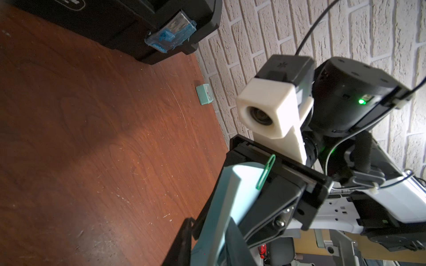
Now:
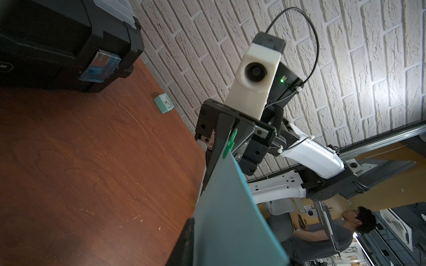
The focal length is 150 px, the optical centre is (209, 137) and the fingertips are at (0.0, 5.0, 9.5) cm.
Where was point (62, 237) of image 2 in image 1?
[94, 226]
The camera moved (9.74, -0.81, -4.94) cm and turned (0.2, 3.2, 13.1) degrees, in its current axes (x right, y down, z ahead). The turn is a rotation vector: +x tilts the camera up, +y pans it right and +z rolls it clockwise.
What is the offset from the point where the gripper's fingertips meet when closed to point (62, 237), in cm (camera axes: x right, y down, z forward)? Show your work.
Match in image 1: (94, 226)
Lens distortion: small
Without the rotation = (94, 226) rotated by (-0.2, -3.2, -13.1) degrees = (105, 256)
Disparity in x = 105 - 62 = 43 px
Pixels from centre = 105 - 209 = -104 px
Depth = (focal length * move right - pixels from centre * move ahead) / disparity = (150 * 9.74 - (-104) * (-4.94)) / 43 = (1461 - 513.76) / 43 = 947.24 / 43 = 22.0 cm
Right of the camera ~ -21.8 cm
Down from the camera ~ 13.8 cm
From the fingertips = (right, down, depth) - fingertips = (-21.8, 13.8, 22.0) - (0.0, 5.0, 9.5) = (-21.8, 8.8, 12.5) cm
Between the fingers? no
